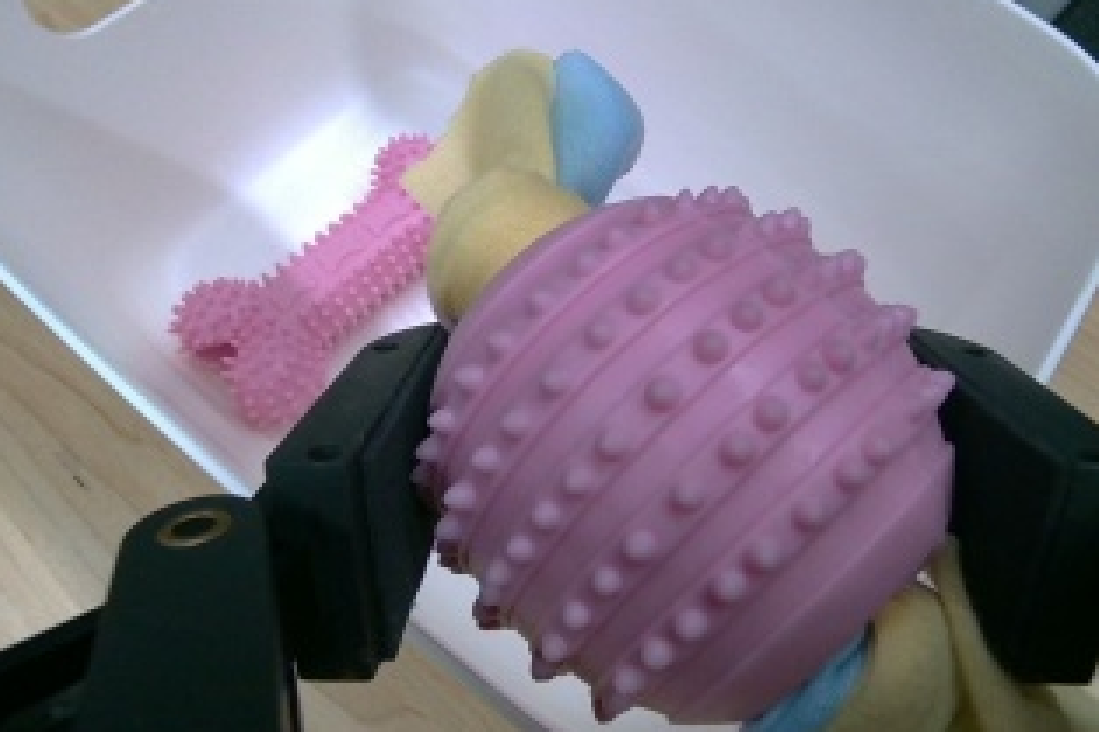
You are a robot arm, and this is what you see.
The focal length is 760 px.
[request] How wide does the pink studded ball measure?
[reply] 1.8 inches
[request] How far from the camera would you say the white plastic tub is?
[reply] 9.9 inches
[request] how far away is the pink spiked rubber bone @ (267, 327) from the white plastic tub @ (131, 155)
[reply] 2.9 inches
[request] Who is nearer to the camera, the pink spiked rubber bone or the pink studded ball?
[reply] the pink studded ball
